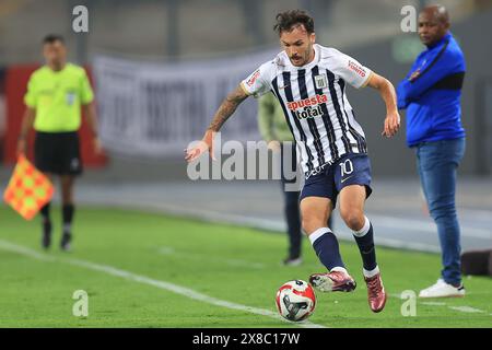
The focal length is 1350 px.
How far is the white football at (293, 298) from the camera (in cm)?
914.1
